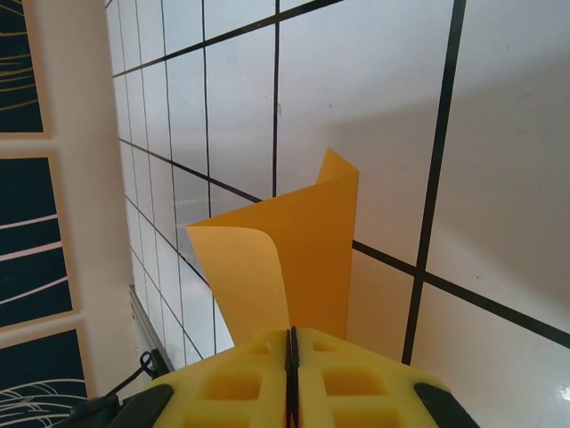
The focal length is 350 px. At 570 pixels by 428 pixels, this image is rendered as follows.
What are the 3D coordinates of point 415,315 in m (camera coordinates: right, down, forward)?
(0.049, 0.037, 0.132)

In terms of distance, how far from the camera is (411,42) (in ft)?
0.383

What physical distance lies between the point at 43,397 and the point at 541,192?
2.999 feet

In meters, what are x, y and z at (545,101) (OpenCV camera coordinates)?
(0.066, -0.029, 0.088)

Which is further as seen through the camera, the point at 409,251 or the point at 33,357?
the point at 33,357

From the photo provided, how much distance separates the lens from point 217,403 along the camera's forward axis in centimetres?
5.8

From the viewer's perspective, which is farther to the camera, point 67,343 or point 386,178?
point 67,343

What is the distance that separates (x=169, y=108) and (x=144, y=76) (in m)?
0.099

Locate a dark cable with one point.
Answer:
[147,366]

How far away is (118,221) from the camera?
2.280 feet

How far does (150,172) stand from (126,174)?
0.180 metres

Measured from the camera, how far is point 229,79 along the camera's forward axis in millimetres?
231

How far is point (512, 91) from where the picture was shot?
9.4cm

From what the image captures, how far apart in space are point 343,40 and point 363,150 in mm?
45

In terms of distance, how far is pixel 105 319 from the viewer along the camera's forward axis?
73.9 centimetres

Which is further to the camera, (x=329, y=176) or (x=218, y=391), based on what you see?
(x=329, y=176)

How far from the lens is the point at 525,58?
9.0 centimetres

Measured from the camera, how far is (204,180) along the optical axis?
29.5cm
